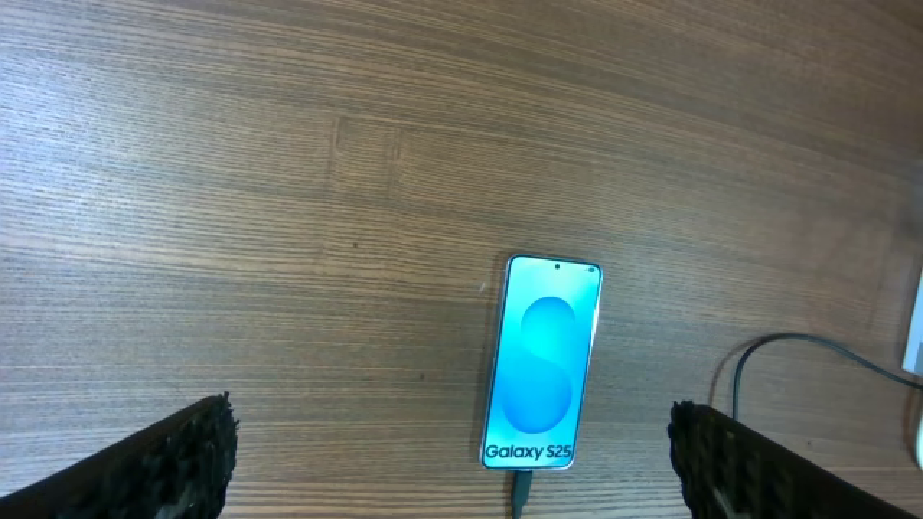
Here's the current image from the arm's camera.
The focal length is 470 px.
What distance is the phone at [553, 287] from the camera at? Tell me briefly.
The phone at [553, 287] sits 0.312 m from the camera.
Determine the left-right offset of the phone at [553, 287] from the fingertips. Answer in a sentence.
Lining my fingers up with the phone at [553, 287] takes a sideways move of 0.061 m right.
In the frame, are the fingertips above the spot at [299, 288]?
No.
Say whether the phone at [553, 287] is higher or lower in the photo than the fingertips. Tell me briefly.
The phone at [553, 287] is higher in the photo.
